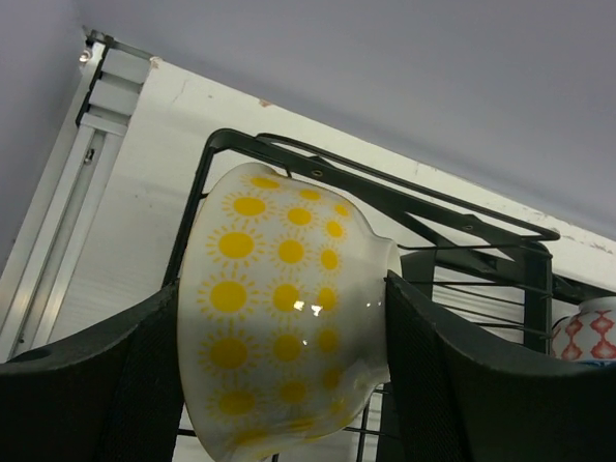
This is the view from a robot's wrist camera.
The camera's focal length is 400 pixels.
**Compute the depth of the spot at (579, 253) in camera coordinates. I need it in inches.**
about 17.1in

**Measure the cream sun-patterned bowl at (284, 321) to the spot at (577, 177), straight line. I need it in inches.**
about 15.1in

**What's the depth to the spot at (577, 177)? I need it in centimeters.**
about 37.9cm

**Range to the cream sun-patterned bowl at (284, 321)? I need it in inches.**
about 4.4in

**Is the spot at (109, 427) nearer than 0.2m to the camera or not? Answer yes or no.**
yes

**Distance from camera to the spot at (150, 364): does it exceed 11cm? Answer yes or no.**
no

